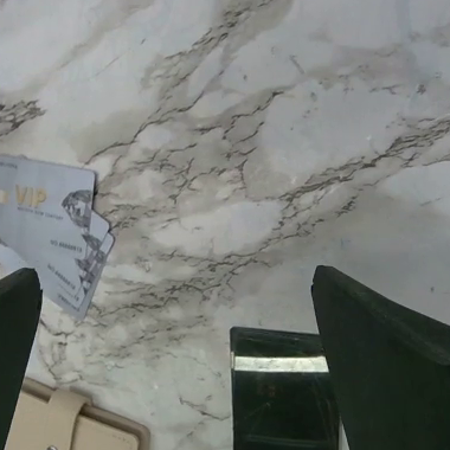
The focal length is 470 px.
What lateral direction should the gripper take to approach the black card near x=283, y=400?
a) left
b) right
b)
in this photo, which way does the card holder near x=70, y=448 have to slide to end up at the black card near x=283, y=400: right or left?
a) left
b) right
b)
